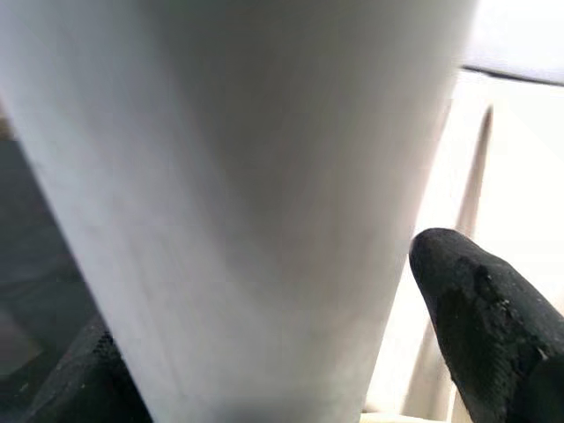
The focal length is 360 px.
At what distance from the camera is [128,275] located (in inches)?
1.65

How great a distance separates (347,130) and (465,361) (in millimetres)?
54

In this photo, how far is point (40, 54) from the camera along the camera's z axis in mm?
45

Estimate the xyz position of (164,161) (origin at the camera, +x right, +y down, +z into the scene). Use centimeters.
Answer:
(-1.1, -0.4, 3.5)

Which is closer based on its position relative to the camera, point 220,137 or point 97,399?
point 220,137

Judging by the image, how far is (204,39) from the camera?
31mm

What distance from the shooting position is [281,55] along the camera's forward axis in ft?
0.103

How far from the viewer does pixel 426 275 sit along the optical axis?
8.1cm

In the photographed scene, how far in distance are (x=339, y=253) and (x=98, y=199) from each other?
0.027 meters

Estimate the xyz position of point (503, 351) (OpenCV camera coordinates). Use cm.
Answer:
(3.7, 2.4, 5.9)

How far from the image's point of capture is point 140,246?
0.039 meters

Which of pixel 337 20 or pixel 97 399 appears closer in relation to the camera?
pixel 337 20

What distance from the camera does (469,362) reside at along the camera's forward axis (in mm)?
64

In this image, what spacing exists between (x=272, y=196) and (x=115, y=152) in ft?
0.052

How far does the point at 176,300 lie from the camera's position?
0.137 feet

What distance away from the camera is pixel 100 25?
3.0 centimetres

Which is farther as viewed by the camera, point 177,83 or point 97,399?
point 97,399

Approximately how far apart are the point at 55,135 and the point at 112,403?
4.7 cm

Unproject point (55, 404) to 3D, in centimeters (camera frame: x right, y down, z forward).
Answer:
(-3.9, 3.4, 6.1)

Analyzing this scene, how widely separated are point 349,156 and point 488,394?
52mm

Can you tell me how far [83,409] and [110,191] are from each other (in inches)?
1.71
